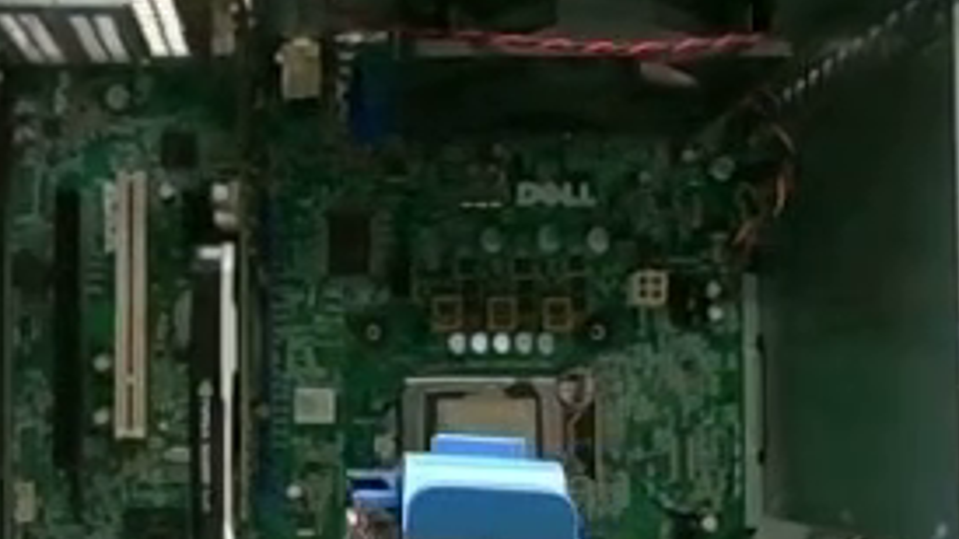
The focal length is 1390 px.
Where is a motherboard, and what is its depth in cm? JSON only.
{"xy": [239, 393], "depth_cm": 38.6}
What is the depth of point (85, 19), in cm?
38.0
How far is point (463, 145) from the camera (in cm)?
46.2
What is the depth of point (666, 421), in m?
0.463
